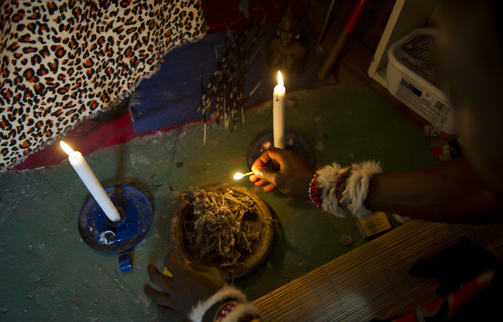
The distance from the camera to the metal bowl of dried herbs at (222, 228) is 28 in.
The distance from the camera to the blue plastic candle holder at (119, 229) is 30 in.
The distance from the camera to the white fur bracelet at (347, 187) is 24 in.
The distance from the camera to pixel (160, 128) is 36 in.
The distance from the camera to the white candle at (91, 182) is 26 in.
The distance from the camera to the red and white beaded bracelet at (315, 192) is 25 in.
